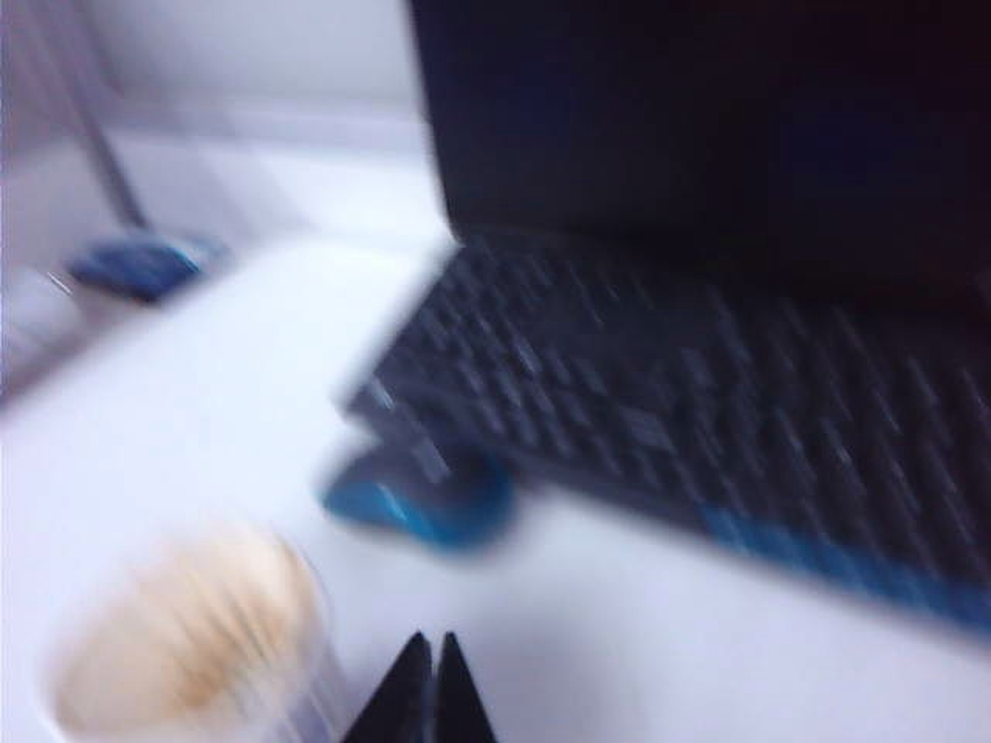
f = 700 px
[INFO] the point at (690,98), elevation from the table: 159 mm
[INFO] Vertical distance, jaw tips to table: 171 mm
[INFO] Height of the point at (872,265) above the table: 90 mm
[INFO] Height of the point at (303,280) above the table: 0 mm
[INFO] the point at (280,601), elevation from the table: 83 mm
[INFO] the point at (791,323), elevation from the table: 54 mm
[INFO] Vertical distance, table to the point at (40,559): 0 mm
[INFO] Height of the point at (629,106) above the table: 155 mm
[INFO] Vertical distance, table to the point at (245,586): 83 mm
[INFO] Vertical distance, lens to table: 257 mm
